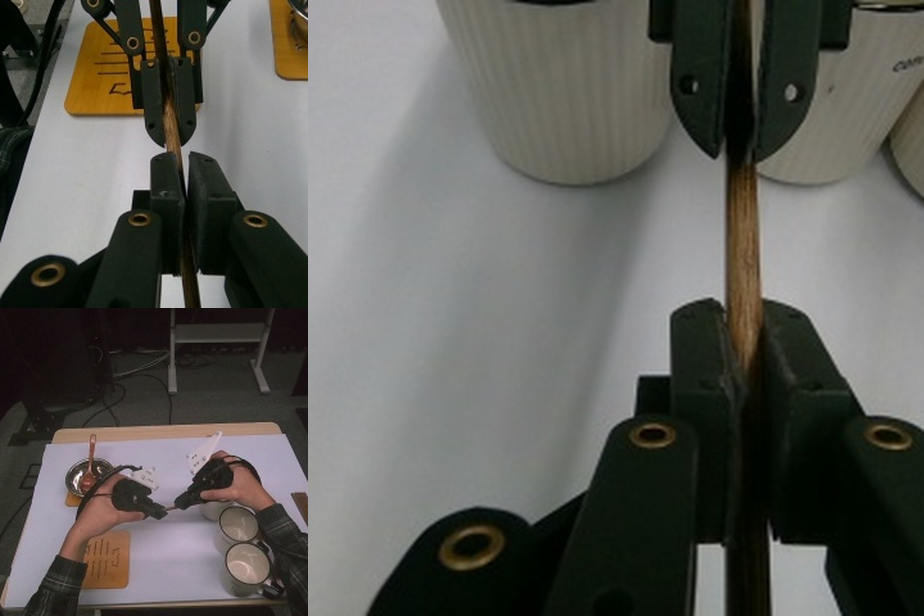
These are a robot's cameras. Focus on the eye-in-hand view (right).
Question: distance camera the point at (x=602, y=98)
Round it.
Answer: 20 centimeters.

Question: Looking at this photo, what's the depth of the point at (x=319, y=114)? Round it.
Answer: 27 centimeters.

Question: How far does the camera sit from the point at (x=390, y=435)? Round it.
Answer: 21 centimeters.

Question: camera to the point at (x=378, y=447) distance pls
Round it.
Answer: 21 centimeters.

Question: Please determine how far apart the point at (x=319, y=114) and the point at (x=378, y=447) are. Round it.
Answer: 16 centimeters.

Question: How big is the depth gap between the point at (x=488, y=401) and the point at (x=812, y=465)? Round it.
Answer: 14 centimeters.

